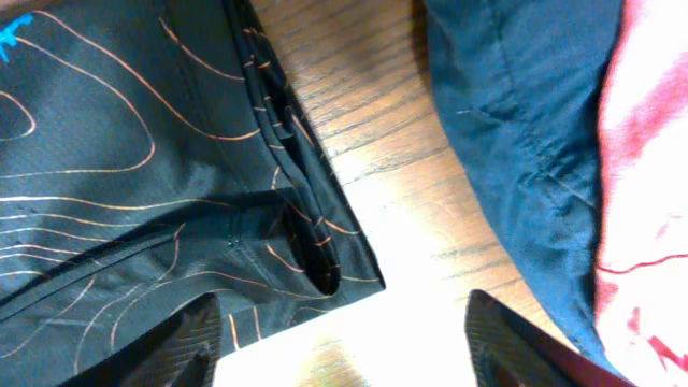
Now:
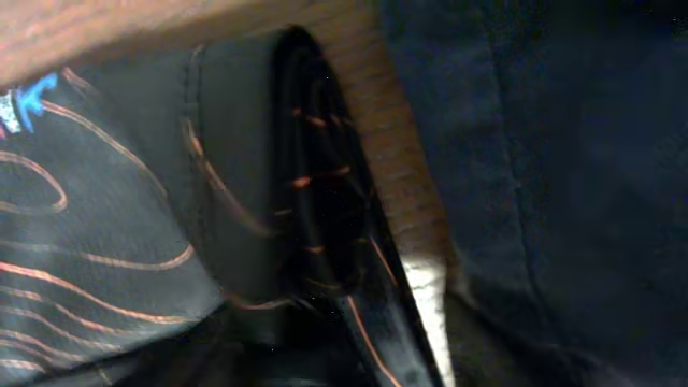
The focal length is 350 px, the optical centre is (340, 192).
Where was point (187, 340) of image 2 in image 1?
on the gripper
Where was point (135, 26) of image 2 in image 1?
out of view
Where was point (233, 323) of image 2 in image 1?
on the gripper
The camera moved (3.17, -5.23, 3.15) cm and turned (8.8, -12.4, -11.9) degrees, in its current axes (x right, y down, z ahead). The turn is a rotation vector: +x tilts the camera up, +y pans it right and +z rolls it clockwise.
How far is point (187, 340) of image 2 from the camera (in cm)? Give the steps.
Match in image 1: it moves with the camera, so can't triangulate
Estimated depth ~ 6.7 cm
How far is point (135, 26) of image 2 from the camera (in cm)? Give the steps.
Match in image 1: out of view, so can't triangulate
Estimated depth ~ 8.2 cm
